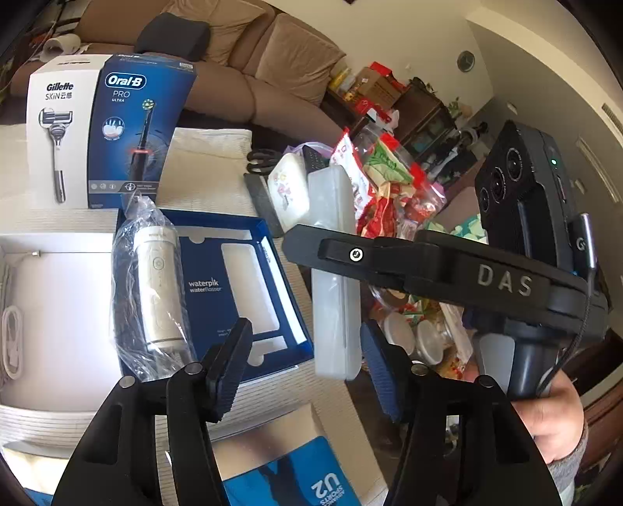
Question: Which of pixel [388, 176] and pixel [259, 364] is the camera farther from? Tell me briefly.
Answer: Pixel [388, 176] is further.

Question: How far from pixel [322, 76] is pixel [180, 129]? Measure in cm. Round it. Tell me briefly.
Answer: Straight line: 131 cm.

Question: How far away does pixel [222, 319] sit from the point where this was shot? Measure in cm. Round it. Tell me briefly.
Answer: Depth: 22 cm.

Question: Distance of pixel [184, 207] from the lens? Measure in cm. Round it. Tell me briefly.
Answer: That's 36 cm.

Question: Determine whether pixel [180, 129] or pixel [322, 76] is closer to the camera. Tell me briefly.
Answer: The closer one is pixel [180, 129].

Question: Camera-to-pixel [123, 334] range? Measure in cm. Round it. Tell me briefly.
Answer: It's about 14 cm away.

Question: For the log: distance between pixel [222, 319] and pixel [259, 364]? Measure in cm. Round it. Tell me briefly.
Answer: I get 6 cm.

